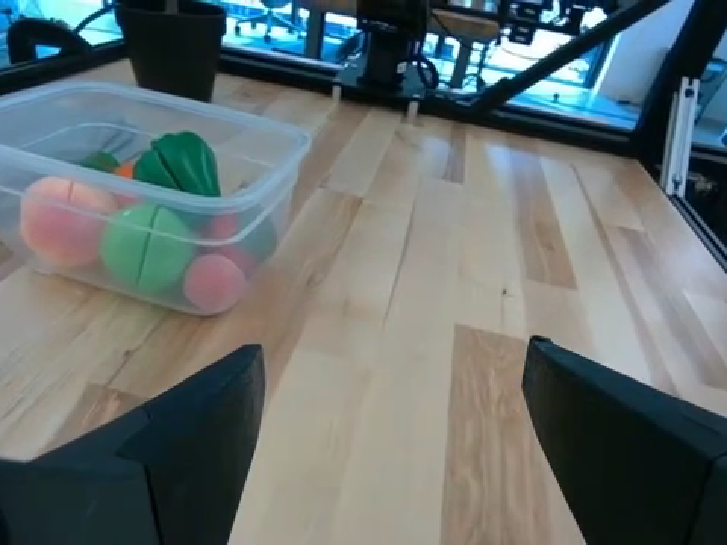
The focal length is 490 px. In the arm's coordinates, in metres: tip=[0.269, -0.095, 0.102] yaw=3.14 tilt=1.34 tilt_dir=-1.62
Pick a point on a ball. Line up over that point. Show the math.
Ball: at (59, 229)
Going straight down, the gripper lands: below the picture
Gap right in the picture ≈ -0.149 m
Gap up in the picture ≈ 0.147 m
Picture right, in the arm's axes = (cos(yaw), sin(yaw)) = (cos(3.14), sin(3.14)) = (-1.000, 0.002)
Picture up, in the arm's axes = (-sin(yaw), cos(yaw)) = (-0.002, -1.000)
Move = gap right × picture right + gap up × picture up = -0.149 × (-1.000, 0.002) + 0.147 × (-0.002, -1.000) = (0.149, -0.147) m
Goal = tip + move = (0.269, -0.095) + (0.149, -0.147) = (0.418, -0.242) m
Length of the move = √(0.149² + (-0.147)²) = 0.209 m
Lined up before the move (within 0.02 m)? 0.209 ≥ 0.02, so no
